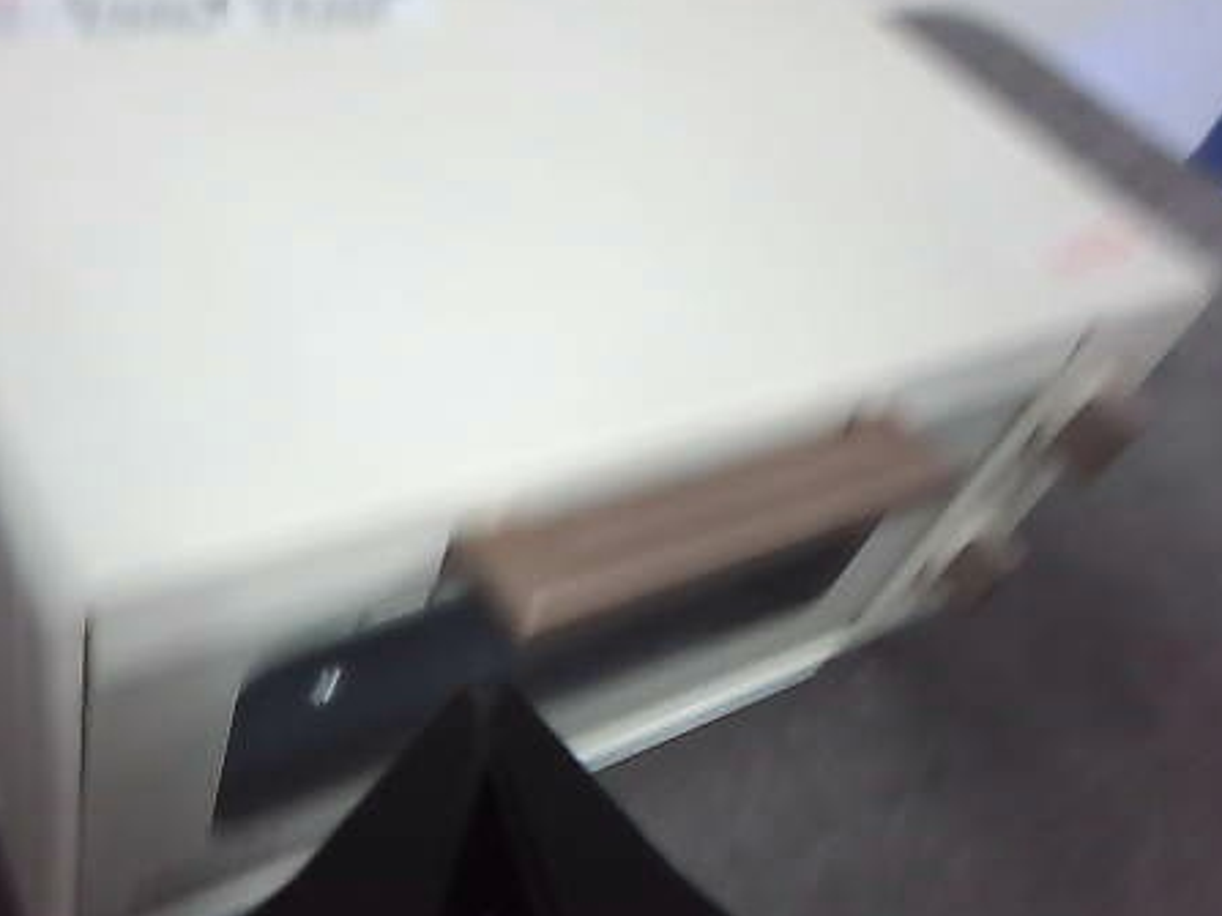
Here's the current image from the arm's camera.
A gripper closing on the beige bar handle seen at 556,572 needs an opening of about 0.9 in.
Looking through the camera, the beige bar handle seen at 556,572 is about 9.7 in away.
